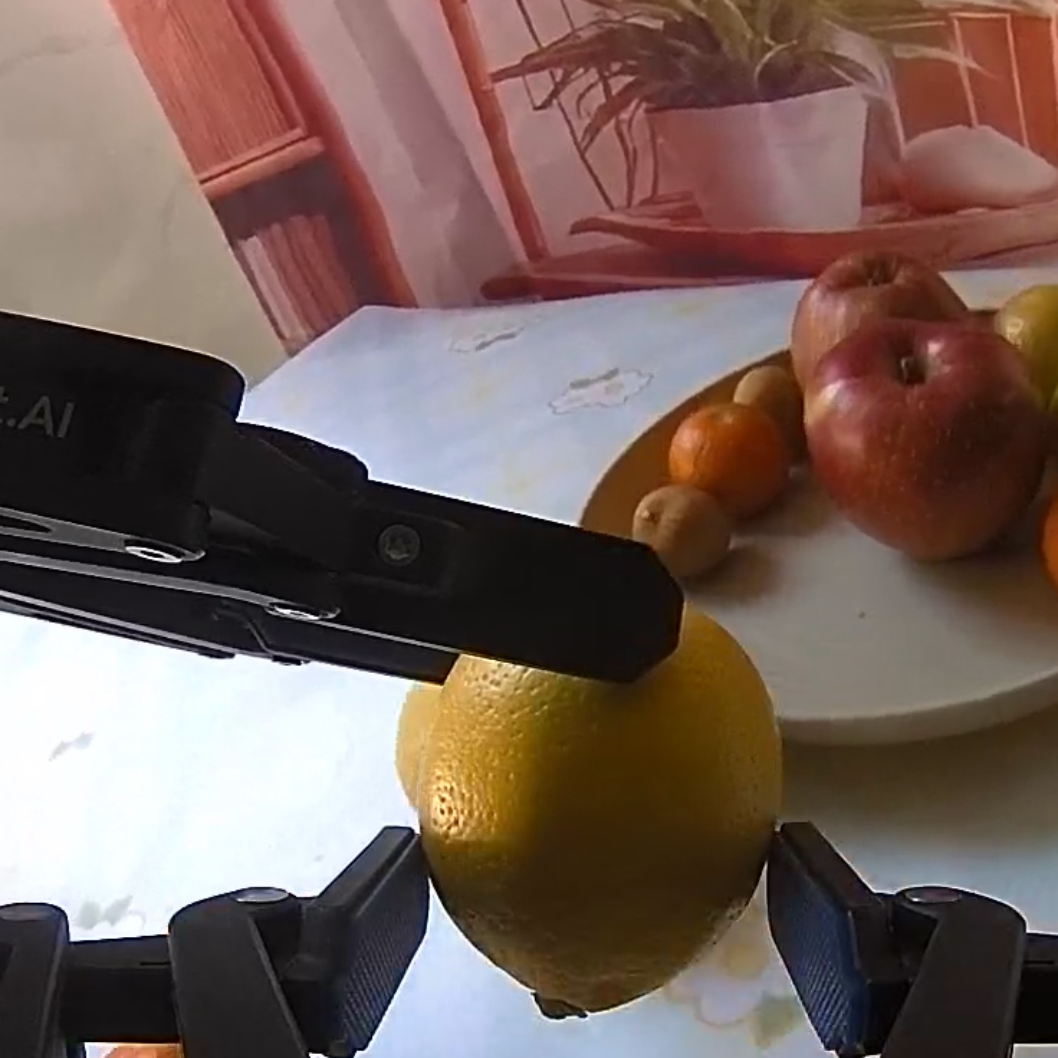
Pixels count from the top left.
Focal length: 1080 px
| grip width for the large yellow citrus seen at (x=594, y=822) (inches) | 2 |
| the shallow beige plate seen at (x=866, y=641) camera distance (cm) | 27 |
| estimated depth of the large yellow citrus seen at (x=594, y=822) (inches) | 5 |
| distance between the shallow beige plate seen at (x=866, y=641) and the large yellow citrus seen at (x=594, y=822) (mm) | 164 |
